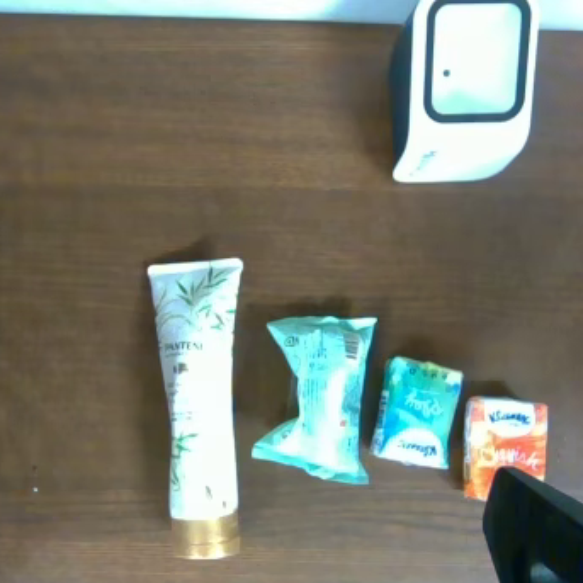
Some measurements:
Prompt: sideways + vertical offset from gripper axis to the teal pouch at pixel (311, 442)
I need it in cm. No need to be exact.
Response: 7 centimetres right; 18 centimetres down

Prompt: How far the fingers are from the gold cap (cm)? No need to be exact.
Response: 31 centimetres

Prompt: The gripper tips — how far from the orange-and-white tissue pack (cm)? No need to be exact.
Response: 38 centimetres

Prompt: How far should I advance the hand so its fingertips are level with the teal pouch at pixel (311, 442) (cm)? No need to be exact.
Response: 23 centimetres

